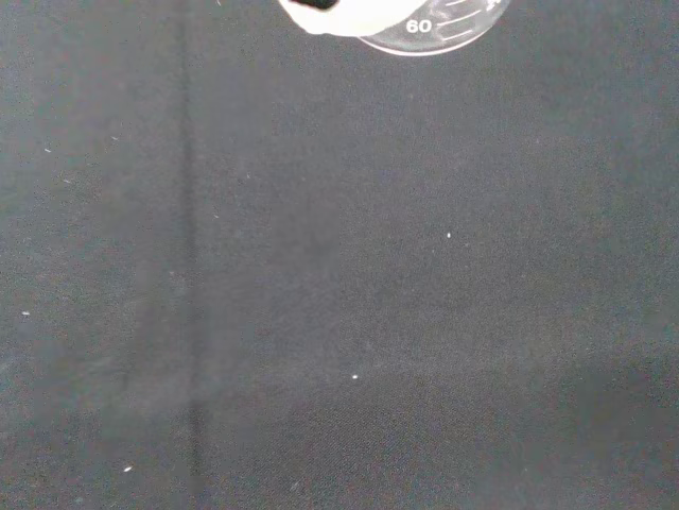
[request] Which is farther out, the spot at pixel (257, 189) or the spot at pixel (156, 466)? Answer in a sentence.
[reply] Between the spot at pixel (257, 189) and the spot at pixel (156, 466), the more distant from the lens is the spot at pixel (257, 189).
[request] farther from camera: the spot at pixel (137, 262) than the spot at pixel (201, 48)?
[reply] No.
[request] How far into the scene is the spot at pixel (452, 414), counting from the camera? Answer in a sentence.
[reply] Seen from the camera, the spot at pixel (452, 414) lies at a depth of 24.3 cm.
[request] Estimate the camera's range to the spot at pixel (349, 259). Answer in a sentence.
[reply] The distance between the lens and the spot at pixel (349, 259) is 26.9 cm.
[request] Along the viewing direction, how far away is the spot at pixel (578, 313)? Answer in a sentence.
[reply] The distance from the camera to the spot at pixel (578, 313) is 26.0 cm.
